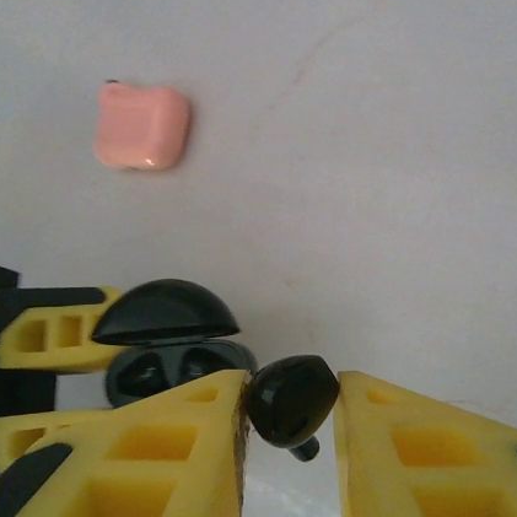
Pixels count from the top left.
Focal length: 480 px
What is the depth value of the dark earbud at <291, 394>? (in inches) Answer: About 3.3 inches from the camera.
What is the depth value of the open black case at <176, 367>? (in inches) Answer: About 5.8 inches from the camera.
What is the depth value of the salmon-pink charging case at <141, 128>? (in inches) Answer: About 9.9 inches from the camera.
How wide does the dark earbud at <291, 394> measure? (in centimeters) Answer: Somewhere near 1.6 centimeters.
